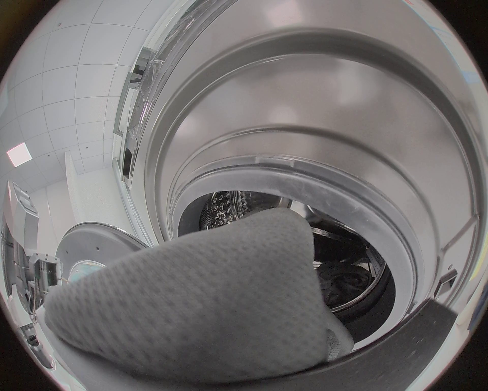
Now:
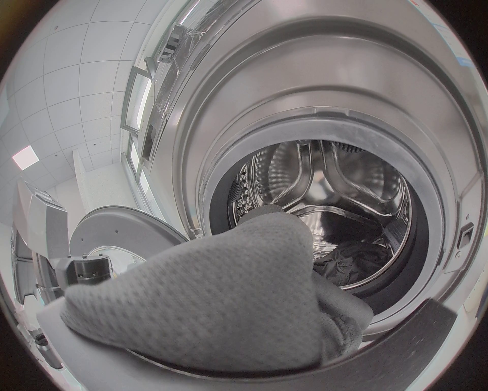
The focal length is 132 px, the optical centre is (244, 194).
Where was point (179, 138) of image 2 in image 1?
[148, 166]
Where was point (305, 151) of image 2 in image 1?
hidden
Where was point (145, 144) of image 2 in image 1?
[124, 162]
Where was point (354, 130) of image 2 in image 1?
[305, 182]
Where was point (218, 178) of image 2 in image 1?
[180, 211]
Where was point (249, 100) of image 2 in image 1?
[201, 137]
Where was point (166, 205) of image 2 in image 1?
[145, 223]
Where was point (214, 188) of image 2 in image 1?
[179, 219]
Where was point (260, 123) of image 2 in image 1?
[209, 165]
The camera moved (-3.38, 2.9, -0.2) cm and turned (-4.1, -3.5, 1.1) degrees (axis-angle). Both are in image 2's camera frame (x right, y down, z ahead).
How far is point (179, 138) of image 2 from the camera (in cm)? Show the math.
In image 1: (148, 166)
Lens distortion: too large to triangulate
Estimated depth ~ 16.4 cm
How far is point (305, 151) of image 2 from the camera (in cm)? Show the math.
In image 1: hidden, so can't triangulate
Estimated depth ~ 33.4 cm
